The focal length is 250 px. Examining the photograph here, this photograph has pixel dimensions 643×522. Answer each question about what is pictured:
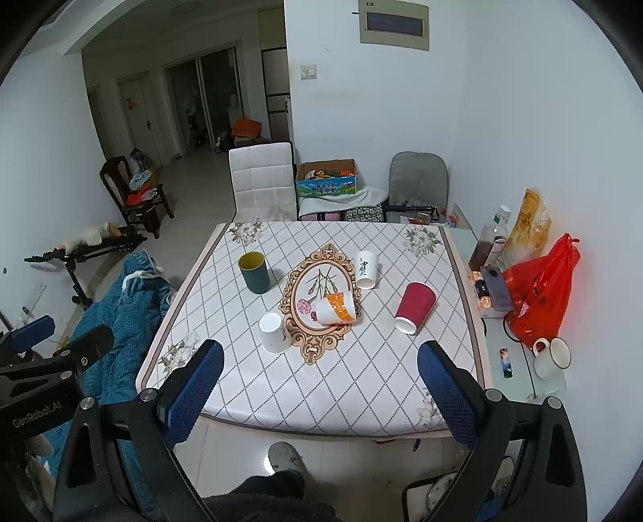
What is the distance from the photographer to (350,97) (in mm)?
1025

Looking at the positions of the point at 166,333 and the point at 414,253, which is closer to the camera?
the point at 166,333

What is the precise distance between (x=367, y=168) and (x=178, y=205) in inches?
91.52

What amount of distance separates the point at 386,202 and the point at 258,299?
1.060m

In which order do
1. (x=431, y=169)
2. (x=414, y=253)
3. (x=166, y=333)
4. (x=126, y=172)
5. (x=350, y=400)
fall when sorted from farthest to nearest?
(x=126, y=172), (x=431, y=169), (x=414, y=253), (x=166, y=333), (x=350, y=400)

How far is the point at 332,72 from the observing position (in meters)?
0.923

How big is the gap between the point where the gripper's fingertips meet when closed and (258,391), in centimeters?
46.4

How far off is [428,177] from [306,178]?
723mm

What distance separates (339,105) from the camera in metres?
1.067

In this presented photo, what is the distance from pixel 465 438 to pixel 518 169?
3.550 ft

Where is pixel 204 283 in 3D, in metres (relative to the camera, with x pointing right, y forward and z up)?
(-0.369, 0.733, -0.030)

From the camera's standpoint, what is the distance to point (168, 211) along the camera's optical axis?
2.347 metres

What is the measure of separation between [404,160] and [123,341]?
169.2 centimetres

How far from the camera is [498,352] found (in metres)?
0.531

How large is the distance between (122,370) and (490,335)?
1.356 metres

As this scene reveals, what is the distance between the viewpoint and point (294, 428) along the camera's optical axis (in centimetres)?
44.7

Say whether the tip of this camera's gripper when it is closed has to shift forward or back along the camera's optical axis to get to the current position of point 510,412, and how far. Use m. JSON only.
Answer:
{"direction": "back", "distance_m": 0.076}

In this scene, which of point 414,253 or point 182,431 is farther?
point 414,253

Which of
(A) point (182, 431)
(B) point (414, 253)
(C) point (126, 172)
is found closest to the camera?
(A) point (182, 431)

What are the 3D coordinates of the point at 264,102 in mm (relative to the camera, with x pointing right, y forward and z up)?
(-867, 3101, 2659)

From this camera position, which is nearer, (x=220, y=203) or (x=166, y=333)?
(x=166, y=333)

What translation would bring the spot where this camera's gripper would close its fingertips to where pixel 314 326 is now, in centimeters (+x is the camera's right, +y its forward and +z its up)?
(-1.7, 49.6, -9.7)

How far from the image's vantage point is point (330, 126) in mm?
1160

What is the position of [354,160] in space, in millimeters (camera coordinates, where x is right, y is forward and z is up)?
(194, 1295, 645)

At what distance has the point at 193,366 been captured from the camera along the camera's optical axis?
87 mm

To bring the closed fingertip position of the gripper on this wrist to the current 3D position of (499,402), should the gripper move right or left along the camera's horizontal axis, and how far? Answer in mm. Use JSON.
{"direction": "right", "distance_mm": 60}

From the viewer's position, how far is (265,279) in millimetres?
673
